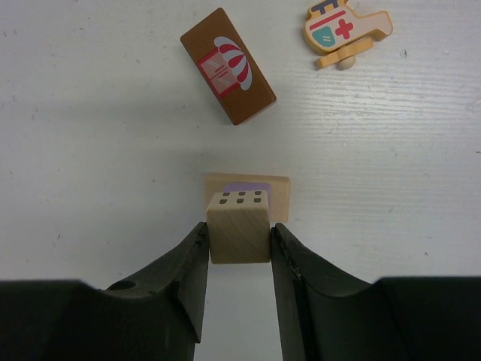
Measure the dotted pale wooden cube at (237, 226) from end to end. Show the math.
Physical span ≈ 3.6 cm
Edges: (236, 192), (239, 262)
Span in the image = √((239 - 236)² + (262 - 192)²) = 70 px
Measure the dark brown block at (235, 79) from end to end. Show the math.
Physical span ≈ 5.9 cm
Edges: (200, 22), (256, 113)
Span in the image = √((256 - 200)² + (113 - 22)²) = 107 px
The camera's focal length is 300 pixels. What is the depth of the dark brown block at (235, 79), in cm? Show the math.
Distance from the camera = focal length × physical span / span in the image = 300 × 5.9 / 107 = 16.5 cm
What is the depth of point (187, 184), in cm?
21.6
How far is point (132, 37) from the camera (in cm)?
19.6
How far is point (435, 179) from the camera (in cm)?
19.4
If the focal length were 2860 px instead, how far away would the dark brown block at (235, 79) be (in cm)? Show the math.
Distance from the camera = focal length × physical span / span in the image = 2860 × 5.9 / 107 = 157.7 cm
